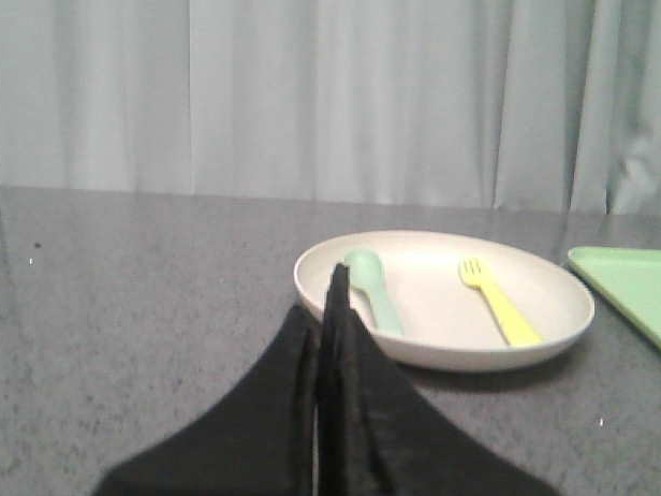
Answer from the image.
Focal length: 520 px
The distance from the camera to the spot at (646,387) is 13.2 in.
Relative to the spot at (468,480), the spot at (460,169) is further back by 27.0 in.
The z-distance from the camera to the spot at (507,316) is 15.5 in.
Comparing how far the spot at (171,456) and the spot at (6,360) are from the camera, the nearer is the spot at (171,456).
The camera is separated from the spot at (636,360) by 14.5 in.
